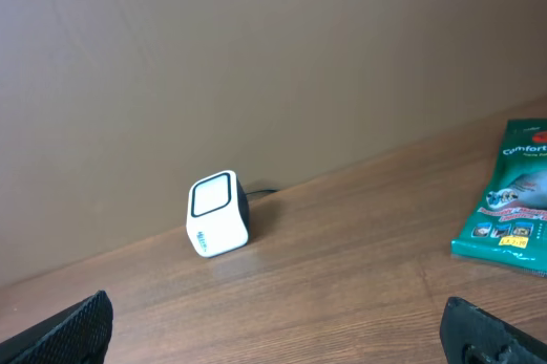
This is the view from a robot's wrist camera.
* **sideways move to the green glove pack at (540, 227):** 240 millimeters right
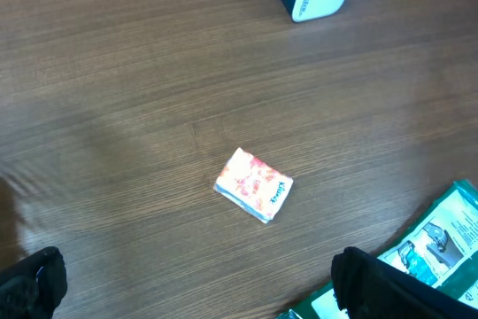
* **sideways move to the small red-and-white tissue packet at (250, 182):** 52 millimeters right
